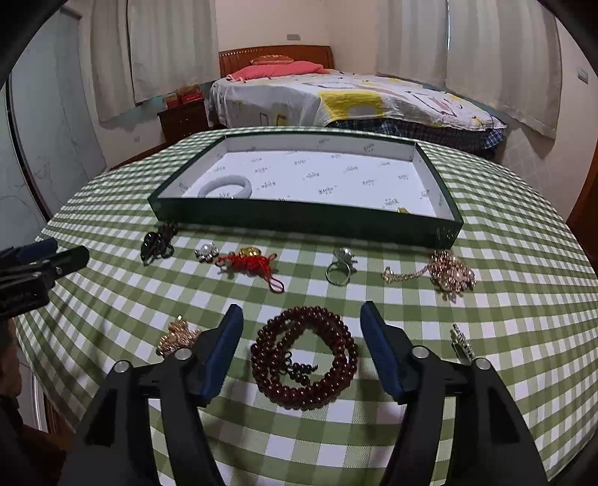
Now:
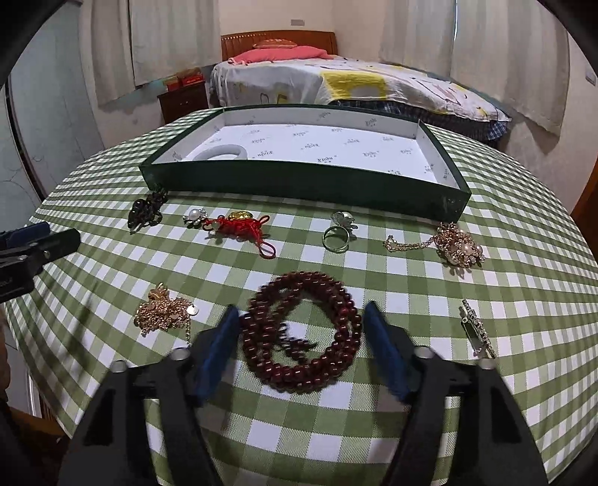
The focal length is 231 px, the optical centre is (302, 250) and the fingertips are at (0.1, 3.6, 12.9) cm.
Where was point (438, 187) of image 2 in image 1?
[431, 220]
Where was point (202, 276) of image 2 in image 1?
[218, 310]
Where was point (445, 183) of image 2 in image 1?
[439, 212]
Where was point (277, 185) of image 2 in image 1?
[283, 221]
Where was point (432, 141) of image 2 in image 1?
[428, 166]
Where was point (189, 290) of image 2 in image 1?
[207, 323]
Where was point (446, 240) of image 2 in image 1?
[439, 269]
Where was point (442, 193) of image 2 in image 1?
[436, 224]
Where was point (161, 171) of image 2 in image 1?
[170, 204]
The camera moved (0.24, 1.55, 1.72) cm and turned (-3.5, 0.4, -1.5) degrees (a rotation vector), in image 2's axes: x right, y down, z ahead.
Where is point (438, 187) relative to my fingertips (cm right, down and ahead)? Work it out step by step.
Match in image 1: (431, 220)
Lens distortion: too large to triangulate
Depth ≈ 15.2 cm
Right of the camera ≈ 10.6 cm
Down from the camera ≈ -4.9 cm
From the fingertips = (right, down, depth) − fingertips = (10.6, -4.9, 15.2) − (0.1, 3.6, 12.9) = (10.5, -8.5, 2.3) cm
If I closed now, would that point be between the fingertips? no
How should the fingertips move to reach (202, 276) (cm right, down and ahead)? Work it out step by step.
Match in image 1: (218, 310)
Lens distortion: too large to triangulate
Depth ≈ 14.3 cm
Right of the camera ≈ -6.7 cm
Down from the camera ≈ 1.8 cm
From the fingertips = (right, down, depth) − fingertips = (-6.7, 1.8, 14.3) − (0.1, 3.6, 12.9) = (-6.8, -1.8, 1.4) cm
If I closed now, would that point be between the fingertips? no
